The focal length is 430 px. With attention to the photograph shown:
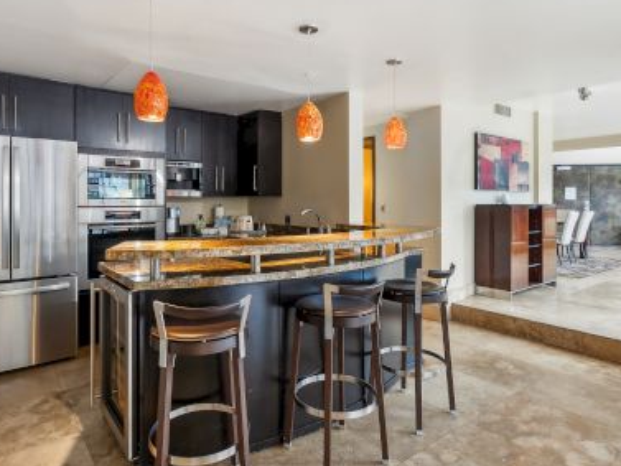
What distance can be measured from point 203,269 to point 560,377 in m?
2.92

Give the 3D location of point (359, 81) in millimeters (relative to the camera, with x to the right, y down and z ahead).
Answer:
(465, -1470, 4072)

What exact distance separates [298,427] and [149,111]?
1992mm

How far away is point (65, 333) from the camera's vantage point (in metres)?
3.64

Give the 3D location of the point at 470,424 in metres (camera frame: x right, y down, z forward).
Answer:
(0.96, 1.15, 2.78)

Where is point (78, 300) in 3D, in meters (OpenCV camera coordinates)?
(-2.08, 0.59, 3.76)

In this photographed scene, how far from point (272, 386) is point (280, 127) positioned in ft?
11.6

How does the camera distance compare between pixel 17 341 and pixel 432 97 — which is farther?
pixel 432 97

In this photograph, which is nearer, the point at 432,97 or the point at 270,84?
the point at 270,84

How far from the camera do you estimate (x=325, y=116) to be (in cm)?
473

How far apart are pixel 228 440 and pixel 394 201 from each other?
4.16 metres

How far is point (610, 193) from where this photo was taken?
11.0 m

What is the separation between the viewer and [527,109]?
251 inches

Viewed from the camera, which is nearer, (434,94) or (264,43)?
(264,43)

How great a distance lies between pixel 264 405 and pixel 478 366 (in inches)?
82.5

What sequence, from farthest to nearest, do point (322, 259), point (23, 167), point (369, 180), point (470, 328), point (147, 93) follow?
point (369, 180) → point (470, 328) → point (23, 167) → point (322, 259) → point (147, 93)

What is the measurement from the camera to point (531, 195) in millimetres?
6650

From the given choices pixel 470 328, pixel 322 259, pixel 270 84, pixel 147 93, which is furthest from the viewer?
pixel 470 328

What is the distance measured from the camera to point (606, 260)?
8574 millimetres

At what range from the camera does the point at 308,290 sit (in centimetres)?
251

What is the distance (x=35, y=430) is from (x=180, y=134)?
316 centimetres

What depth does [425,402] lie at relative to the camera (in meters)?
3.03

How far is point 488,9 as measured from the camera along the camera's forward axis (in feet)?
8.44
